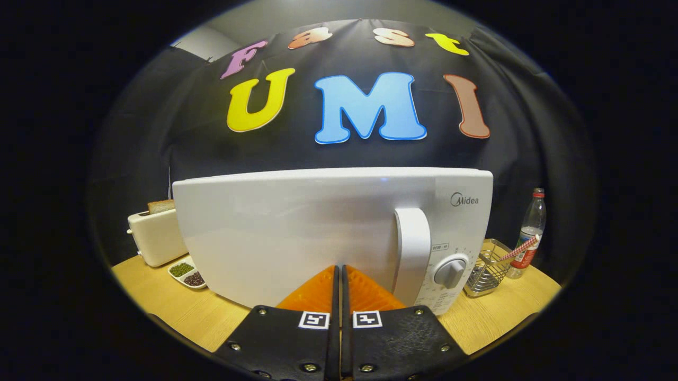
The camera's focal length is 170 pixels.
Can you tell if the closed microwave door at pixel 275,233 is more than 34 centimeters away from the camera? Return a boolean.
False
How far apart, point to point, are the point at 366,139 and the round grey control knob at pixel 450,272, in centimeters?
Approximately 41.9 centimeters
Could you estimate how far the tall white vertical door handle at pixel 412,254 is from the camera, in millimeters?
Approximately 103 millimeters
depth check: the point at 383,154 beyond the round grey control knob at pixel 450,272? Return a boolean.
True
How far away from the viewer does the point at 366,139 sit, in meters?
Approximately 0.450 meters
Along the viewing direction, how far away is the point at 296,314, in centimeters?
Approximately 6.2 centimeters
